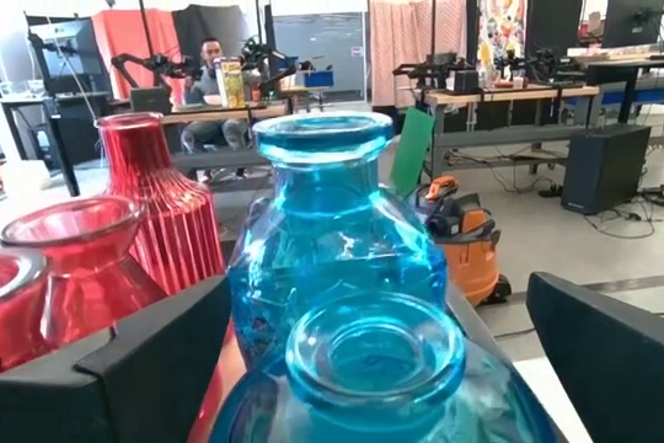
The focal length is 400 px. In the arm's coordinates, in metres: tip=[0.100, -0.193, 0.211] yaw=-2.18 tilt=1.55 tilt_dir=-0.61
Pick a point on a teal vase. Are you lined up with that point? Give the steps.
Teal vase: pixel (342, 246)
Going straight down, the gripper lands at: (382, 289)
Error right in the picture ≈ -0.011 m
Error up in the picture ≈ 0.008 m
Picture right, in the arm's axes = (cos(yaw), sin(yaw)) = (cos(-2.18), sin(-2.18)) = (-0.572, -0.820)
Picture up, in the arm's axes = (-sin(yaw), cos(yaw)) = (0.820, -0.572)
Move = error right × picture right + error up × picture up = -0.011 × (-0.572, -0.820) + 0.008 × (0.820, -0.572) = (0.013, 0.004) m
Target = tip + move = (0.100, -0.193) + (0.013, 0.004) = (0.113, -0.189) m
Length of the move = √(0.013² + 0.004²) = 0.014 m
Lined up (within 0.02 m)? 0.014 < 0.02, so yes
